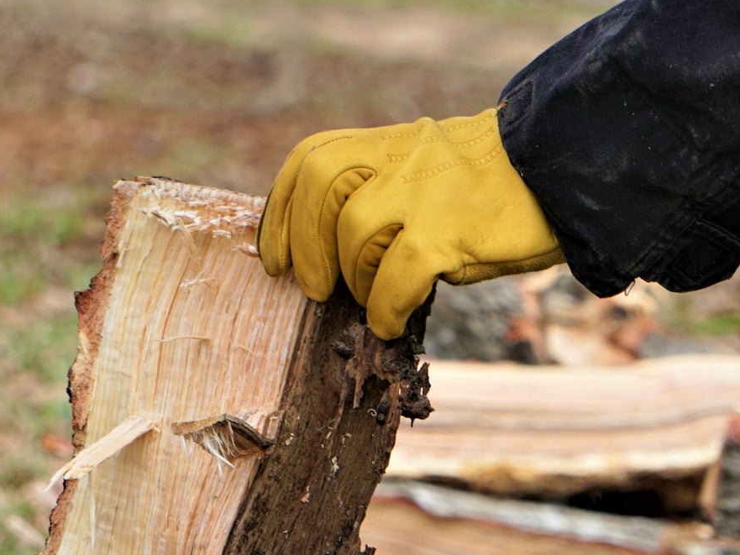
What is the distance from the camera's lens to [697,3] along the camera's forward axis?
2.70 meters

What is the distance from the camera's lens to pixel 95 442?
3145mm

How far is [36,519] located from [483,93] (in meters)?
7.47

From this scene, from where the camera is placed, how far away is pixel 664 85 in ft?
8.82

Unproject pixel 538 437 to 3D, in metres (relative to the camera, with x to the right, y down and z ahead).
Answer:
(0.41, 0.39, 6.67)

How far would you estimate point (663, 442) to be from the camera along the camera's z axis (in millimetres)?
6645

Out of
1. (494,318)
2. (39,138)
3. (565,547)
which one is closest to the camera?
(565,547)

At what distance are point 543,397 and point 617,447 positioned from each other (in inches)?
10.5

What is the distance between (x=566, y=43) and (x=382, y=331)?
14.4 inches

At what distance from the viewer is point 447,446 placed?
22.0ft

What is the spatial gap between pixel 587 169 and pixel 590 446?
388 cm

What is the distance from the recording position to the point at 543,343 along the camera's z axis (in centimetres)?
760

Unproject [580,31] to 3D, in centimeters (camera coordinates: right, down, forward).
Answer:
(22, -26, 291)

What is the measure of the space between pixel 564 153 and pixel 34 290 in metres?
7.21

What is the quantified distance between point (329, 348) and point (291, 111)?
11047 millimetres

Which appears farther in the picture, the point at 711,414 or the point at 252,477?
the point at 711,414

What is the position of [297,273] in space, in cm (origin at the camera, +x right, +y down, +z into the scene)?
(-8, 0, 296)

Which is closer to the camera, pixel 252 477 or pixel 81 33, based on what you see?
pixel 252 477

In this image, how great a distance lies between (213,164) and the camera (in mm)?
12315

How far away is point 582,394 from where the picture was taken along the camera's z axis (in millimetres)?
6808

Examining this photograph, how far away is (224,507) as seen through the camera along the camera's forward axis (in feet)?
9.45

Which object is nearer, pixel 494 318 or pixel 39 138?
pixel 494 318

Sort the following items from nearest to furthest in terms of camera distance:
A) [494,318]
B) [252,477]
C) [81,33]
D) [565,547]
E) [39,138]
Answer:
1. [252,477]
2. [565,547]
3. [494,318]
4. [39,138]
5. [81,33]
